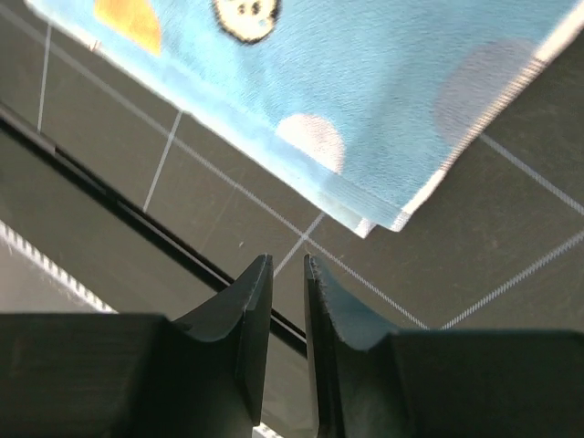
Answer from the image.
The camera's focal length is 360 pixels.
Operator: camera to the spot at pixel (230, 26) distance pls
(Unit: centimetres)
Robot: ~17.6 centimetres
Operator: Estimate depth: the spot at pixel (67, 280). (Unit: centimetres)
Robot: ~35.2 centimetres
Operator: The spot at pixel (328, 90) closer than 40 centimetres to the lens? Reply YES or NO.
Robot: YES
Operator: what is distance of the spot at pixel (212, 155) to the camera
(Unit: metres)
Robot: ~0.227 metres
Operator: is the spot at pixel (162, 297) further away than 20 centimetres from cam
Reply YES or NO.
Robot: YES
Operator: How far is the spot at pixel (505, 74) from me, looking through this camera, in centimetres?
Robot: ~14.4 centimetres
